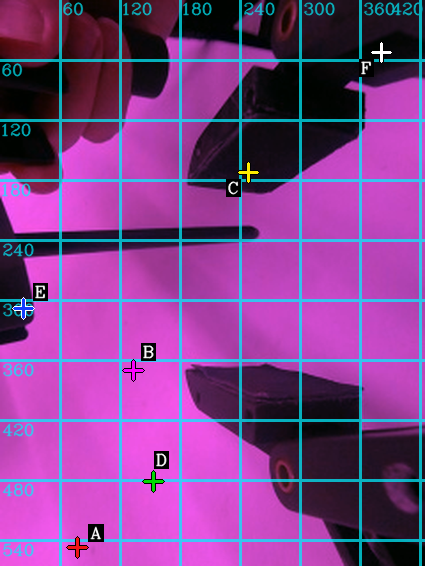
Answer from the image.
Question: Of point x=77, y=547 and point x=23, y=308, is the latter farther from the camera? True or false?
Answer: false

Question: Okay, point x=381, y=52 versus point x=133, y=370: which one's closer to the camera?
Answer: point x=381, y=52

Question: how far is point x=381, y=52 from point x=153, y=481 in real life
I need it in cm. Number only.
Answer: 16

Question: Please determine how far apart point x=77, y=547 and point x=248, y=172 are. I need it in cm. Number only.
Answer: 17

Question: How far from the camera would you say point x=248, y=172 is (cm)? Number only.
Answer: 10

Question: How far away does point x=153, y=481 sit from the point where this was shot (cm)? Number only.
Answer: 16

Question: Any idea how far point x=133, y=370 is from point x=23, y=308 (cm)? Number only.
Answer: 12

